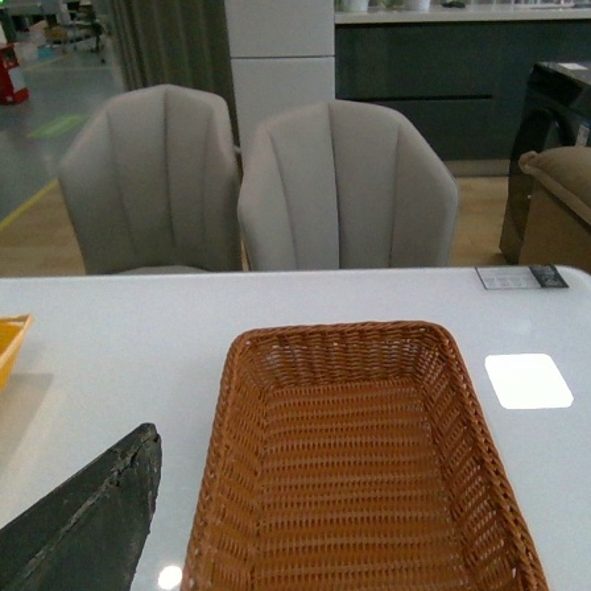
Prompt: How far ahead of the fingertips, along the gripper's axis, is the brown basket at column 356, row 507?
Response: 24.6 centimetres

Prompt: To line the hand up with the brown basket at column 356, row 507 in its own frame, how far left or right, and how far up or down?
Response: 1.1 centimetres right and 30.6 centimetres down

